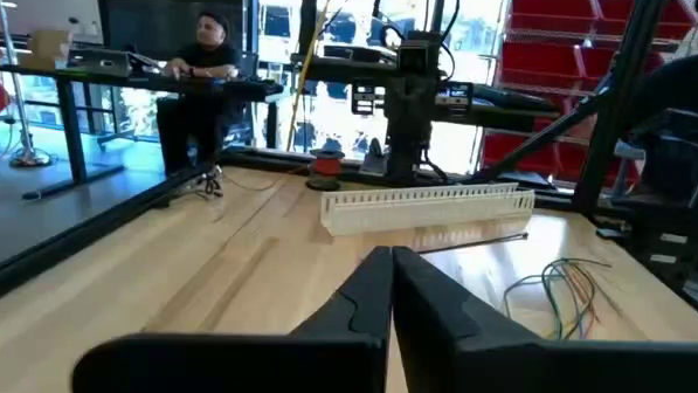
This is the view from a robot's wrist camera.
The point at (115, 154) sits 11.1 feet from the camera.
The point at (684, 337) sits 1.3 feet from the camera.
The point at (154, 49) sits 10.7 feet from the camera.
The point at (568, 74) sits 9.5 feet from the camera.
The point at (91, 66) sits 7.0 feet from the camera.
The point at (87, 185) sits 9.0 feet from the camera.
